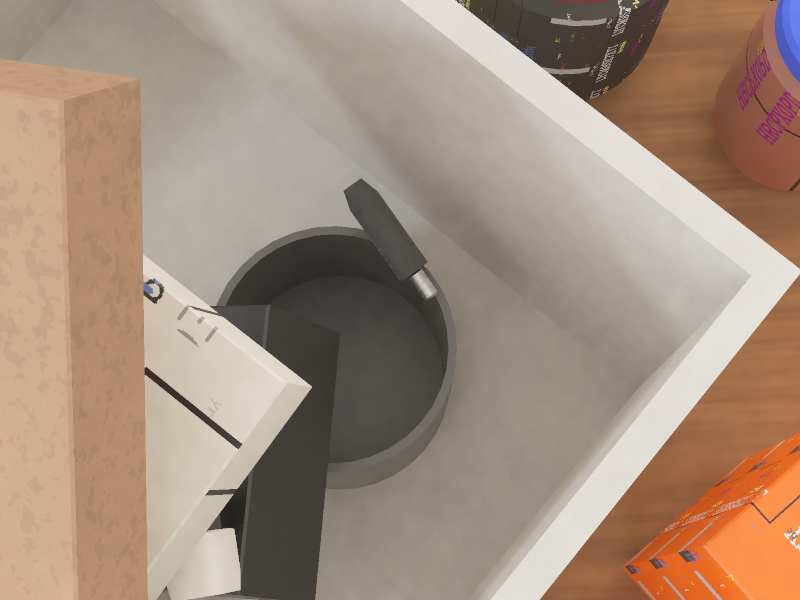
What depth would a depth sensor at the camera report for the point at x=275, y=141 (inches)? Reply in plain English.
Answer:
It's roughly 26.5 in from the lens.
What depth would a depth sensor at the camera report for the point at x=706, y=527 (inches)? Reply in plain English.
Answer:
It's roughly 20.2 in from the lens.
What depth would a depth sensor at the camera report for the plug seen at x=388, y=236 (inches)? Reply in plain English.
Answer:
It's roughly 22.6 in from the lens.
